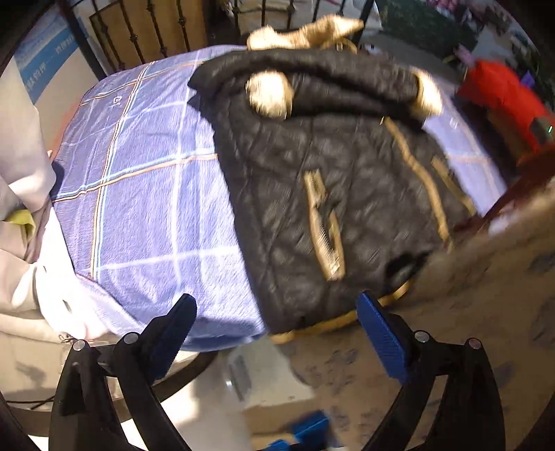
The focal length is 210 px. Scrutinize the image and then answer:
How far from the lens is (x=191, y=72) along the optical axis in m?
0.357

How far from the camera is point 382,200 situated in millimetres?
248

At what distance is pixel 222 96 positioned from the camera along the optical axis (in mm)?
263

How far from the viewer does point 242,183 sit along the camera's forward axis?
9.06 inches

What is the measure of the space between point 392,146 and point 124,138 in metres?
0.485

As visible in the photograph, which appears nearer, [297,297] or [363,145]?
[297,297]

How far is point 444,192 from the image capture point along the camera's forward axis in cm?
26.8

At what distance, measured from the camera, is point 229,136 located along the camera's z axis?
0.234 meters

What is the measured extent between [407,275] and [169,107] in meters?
0.488

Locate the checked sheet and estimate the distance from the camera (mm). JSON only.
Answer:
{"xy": [146, 194], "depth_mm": 282}

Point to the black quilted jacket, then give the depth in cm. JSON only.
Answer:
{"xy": [333, 194], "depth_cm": 24.5}

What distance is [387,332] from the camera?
77mm

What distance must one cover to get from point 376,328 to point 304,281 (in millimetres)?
130

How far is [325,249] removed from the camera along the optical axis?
0.225 m

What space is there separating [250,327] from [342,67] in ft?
1.293

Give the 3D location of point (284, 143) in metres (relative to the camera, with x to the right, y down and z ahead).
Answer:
(0.010, -0.114, 0.250)

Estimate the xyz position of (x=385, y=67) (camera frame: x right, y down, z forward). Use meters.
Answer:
(0.194, -0.299, 0.256)
